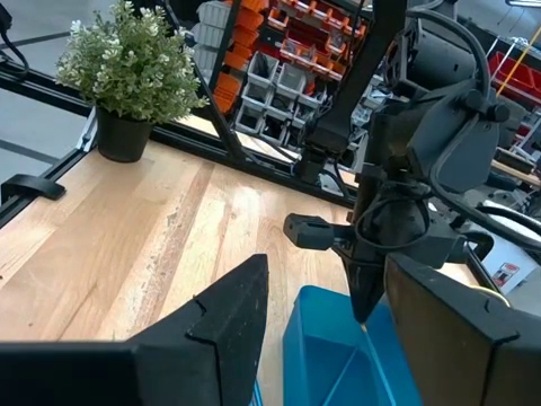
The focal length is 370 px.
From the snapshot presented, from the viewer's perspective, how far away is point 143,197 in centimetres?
52.6

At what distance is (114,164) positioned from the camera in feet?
1.864

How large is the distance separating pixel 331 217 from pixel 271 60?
1908mm

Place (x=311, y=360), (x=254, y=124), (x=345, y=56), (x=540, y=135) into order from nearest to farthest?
1. (x=311, y=360)
2. (x=345, y=56)
3. (x=254, y=124)
4. (x=540, y=135)

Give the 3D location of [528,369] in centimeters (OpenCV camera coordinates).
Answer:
(3.6, 2.3, 4.9)

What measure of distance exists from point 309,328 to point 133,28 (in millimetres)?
435

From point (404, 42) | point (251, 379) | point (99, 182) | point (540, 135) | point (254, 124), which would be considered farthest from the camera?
point (540, 135)

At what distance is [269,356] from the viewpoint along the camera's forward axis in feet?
1.252

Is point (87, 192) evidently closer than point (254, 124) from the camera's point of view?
Yes

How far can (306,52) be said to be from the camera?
7.135 ft

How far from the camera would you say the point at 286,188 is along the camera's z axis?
2.318 feet

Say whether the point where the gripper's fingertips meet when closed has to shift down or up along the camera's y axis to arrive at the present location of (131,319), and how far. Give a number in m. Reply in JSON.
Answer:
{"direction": "down", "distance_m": 0.095}

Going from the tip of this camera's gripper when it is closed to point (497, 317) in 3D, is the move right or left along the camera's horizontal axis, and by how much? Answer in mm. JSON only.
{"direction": "right", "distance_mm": 24}

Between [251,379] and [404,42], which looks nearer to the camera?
[251,379]

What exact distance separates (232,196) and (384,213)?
342 mm

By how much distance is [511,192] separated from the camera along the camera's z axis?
10.256 ft

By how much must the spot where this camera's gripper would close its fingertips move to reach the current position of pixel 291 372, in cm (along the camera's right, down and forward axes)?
(0.4, 14.3, 23.7)

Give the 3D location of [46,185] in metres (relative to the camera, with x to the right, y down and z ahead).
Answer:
(-0.278, -0.022, 0.465)

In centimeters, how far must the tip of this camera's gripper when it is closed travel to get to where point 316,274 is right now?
42.6

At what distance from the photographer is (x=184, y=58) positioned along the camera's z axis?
0.503 meters

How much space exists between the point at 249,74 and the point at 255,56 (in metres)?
0.174

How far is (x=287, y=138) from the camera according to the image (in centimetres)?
243.1

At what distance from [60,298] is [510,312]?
0.385 metres

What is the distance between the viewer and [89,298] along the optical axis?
1.197ft

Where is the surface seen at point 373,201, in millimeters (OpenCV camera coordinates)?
(93, -2, 322)

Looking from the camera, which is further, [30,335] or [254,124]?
[254,124]

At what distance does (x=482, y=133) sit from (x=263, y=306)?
224 mm
